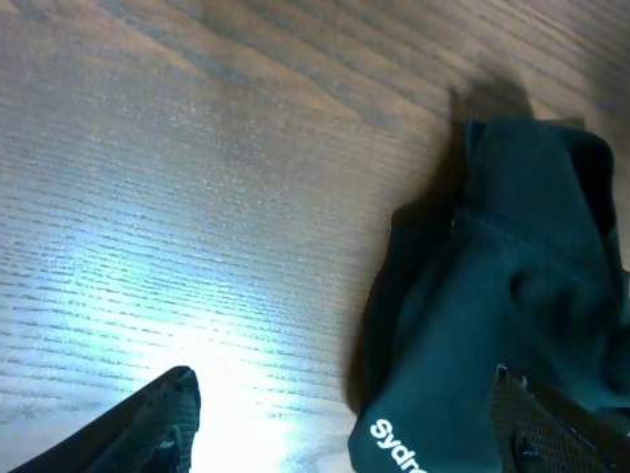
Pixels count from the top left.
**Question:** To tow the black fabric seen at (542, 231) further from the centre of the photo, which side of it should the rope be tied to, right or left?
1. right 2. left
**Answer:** 1

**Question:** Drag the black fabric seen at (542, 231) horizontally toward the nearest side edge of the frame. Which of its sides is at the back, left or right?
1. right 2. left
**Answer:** 2

